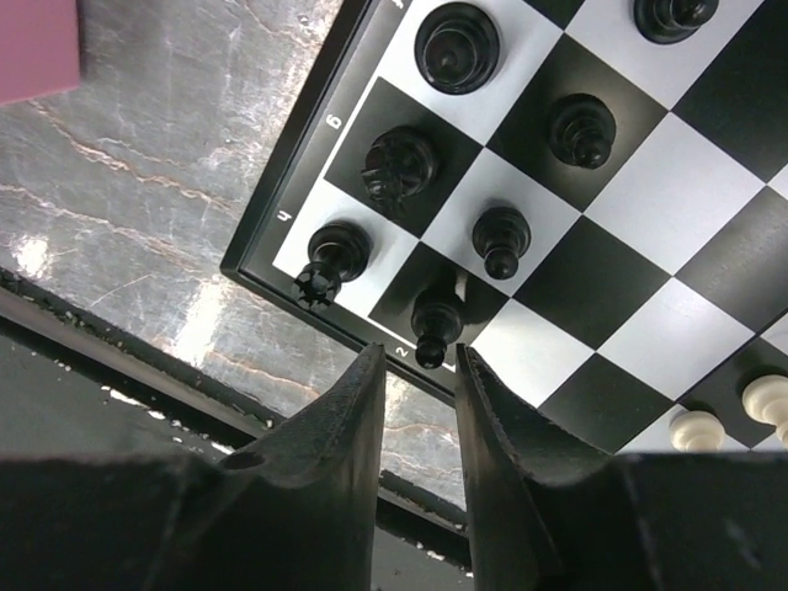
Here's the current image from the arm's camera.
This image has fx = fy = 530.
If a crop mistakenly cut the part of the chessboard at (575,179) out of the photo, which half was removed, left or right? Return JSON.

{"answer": "right"}

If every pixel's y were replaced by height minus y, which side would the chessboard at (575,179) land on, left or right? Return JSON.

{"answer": "right"}

